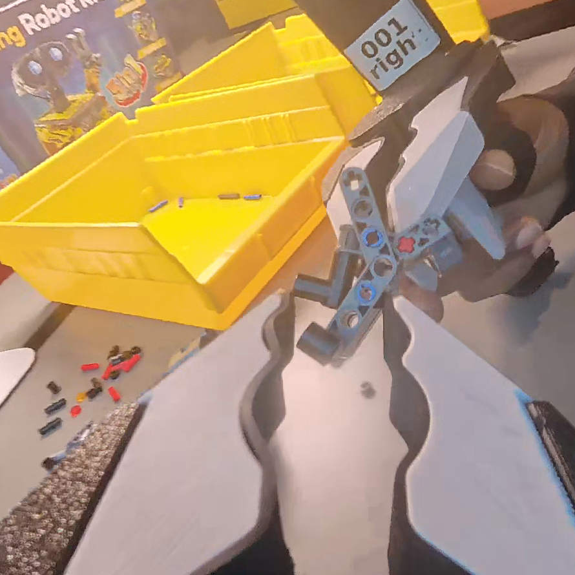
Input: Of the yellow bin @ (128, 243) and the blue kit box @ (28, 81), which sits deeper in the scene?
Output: The blue kit box
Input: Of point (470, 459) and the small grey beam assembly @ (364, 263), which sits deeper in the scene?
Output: The small grey beam assembly @ (364, 263)
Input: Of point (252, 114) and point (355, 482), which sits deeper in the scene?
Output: Point (252, 114)
